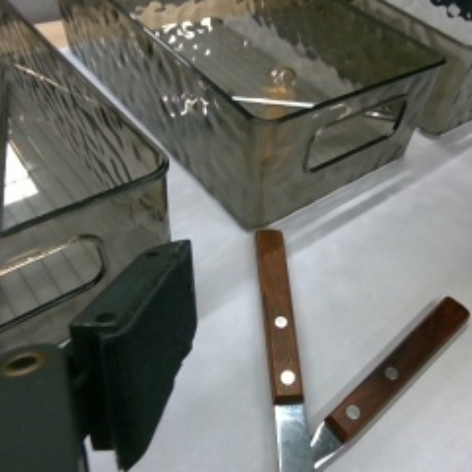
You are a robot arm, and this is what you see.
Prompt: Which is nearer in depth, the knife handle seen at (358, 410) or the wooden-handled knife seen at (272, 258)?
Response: knife handle

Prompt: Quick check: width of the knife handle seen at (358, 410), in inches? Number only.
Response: 0.5

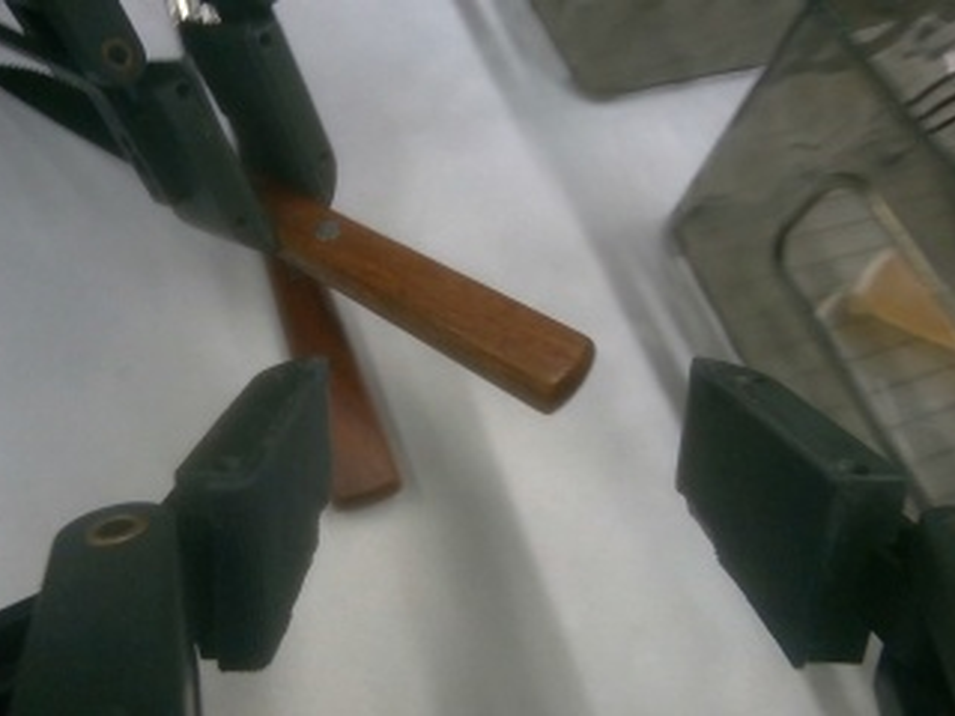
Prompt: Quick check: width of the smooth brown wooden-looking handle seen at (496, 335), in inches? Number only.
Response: 0.6

